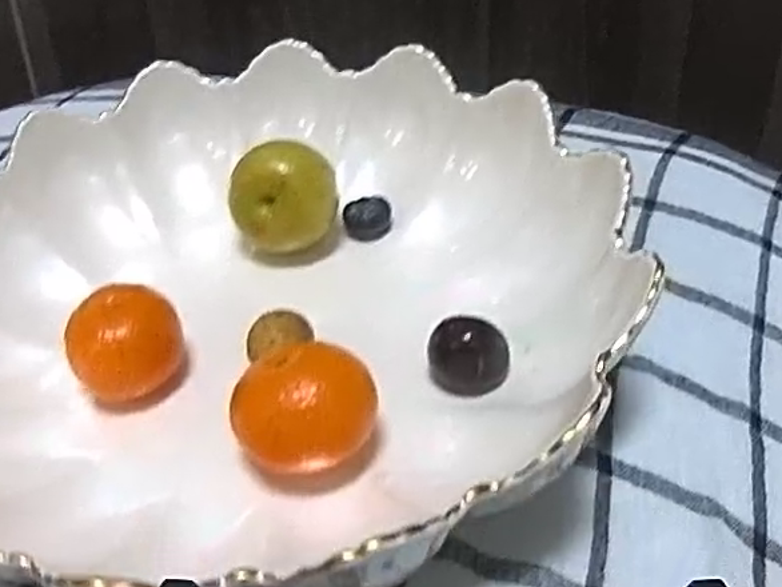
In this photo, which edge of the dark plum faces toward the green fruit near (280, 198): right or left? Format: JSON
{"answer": "left"}
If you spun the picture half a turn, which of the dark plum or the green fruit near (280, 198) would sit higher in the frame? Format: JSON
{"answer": "the dark plum"}
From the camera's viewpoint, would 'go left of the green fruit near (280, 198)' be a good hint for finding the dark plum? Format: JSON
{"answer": "no"}
